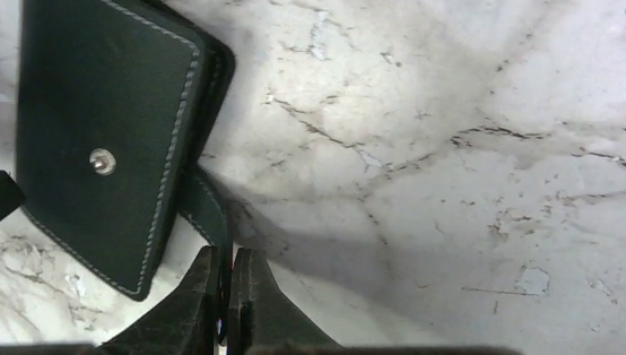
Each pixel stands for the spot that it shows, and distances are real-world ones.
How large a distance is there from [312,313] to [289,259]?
0.066ft

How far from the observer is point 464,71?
0.11 metres

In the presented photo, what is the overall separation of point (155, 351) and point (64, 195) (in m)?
0.12

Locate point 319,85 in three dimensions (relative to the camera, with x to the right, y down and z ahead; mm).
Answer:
(1, -24, 130)

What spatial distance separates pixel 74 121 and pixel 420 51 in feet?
0.36

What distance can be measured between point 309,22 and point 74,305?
186mm

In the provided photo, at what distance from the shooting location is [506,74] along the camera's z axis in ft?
0.36

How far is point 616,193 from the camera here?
0.11 metres

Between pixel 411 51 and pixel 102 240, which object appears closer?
pixel 411 51

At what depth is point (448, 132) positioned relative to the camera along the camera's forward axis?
120 mm

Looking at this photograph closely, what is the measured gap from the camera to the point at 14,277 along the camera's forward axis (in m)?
0.25

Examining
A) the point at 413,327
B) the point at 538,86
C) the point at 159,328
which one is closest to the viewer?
the point at 159,328

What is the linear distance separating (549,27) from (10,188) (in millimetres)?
156

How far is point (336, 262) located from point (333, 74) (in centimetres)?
5.6

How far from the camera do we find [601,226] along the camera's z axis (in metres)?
0.11

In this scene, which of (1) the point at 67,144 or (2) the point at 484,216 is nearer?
(2) the point at 484,216

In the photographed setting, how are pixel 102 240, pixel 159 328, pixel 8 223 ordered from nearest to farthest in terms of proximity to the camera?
pixel 159 328
pixel 102 240
pixel 8 223

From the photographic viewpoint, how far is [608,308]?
0.390 ft

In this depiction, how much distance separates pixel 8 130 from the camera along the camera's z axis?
7.86 inches

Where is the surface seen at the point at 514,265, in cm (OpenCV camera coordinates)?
(4.9, 2.1, 12.5)

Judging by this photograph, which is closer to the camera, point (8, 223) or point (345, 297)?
point (345, 297)

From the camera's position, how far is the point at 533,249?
0.12 m

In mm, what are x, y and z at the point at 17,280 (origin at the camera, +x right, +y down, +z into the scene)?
(-160, 56, 246)
